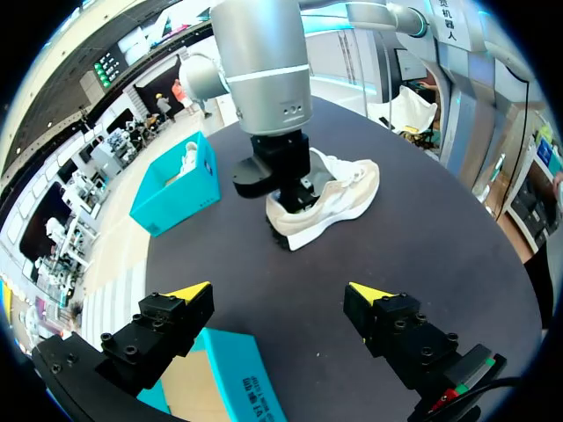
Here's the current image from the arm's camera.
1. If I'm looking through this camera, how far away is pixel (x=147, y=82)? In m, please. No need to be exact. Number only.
4.43
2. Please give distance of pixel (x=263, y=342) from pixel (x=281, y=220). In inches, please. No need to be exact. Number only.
9
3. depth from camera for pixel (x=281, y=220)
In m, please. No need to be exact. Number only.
0.33
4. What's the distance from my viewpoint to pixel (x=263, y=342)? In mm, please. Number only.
282
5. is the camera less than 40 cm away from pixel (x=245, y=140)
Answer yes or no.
no
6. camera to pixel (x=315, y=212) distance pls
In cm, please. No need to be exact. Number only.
33
